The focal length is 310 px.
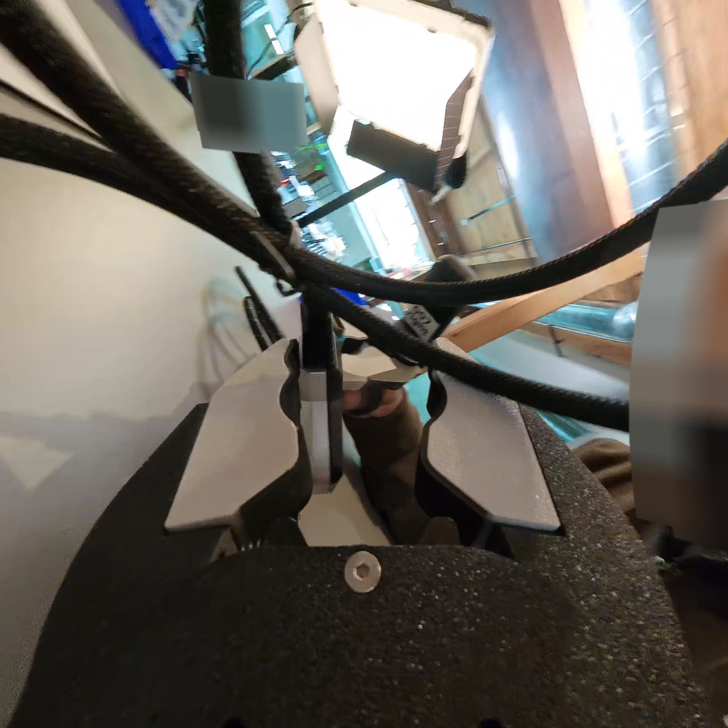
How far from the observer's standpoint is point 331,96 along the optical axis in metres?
0.576

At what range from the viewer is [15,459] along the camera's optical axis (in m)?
0.086

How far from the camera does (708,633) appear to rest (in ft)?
0.780

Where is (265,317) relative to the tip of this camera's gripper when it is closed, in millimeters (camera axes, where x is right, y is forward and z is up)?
(-93, 146, 35)

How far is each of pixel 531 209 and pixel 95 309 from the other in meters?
2.399

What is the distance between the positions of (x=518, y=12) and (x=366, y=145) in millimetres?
1997

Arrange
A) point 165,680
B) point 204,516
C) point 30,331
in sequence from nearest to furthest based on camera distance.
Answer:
point 165,680 → point 204,516 → point 30,331

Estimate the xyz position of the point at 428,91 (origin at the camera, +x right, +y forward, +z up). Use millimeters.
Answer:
(102, 484, 432)

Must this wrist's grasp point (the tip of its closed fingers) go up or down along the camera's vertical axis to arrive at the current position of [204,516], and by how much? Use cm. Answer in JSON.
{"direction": "down", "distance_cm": 4.0}

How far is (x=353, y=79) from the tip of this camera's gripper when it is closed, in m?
0.636

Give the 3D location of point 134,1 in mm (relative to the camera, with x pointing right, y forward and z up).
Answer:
(-1182, 1570, 1864)

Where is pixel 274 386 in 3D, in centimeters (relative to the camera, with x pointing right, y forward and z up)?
(-2.8, 9.6, -0.7)

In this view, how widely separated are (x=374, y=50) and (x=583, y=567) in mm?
661

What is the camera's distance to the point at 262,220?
7.9 cm

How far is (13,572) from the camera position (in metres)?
0.076

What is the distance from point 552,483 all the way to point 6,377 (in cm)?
15.4

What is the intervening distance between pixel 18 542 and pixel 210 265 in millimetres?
233

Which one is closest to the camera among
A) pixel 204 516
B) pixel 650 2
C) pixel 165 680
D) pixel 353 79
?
pixel 165 680

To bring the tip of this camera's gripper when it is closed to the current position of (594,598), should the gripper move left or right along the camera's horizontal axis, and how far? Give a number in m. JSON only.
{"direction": "right", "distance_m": 0.038}

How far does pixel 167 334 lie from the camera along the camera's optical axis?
17.1 cm

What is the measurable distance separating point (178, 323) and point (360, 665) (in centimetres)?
19.4

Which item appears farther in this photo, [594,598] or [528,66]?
[528,66]

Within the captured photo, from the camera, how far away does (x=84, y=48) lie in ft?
0.736

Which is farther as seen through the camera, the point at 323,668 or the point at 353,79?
the point at 353,79

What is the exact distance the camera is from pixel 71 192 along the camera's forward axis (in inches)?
6.01

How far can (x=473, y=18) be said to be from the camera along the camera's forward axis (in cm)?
37.9

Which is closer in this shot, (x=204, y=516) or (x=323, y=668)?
(x=323, y=668)
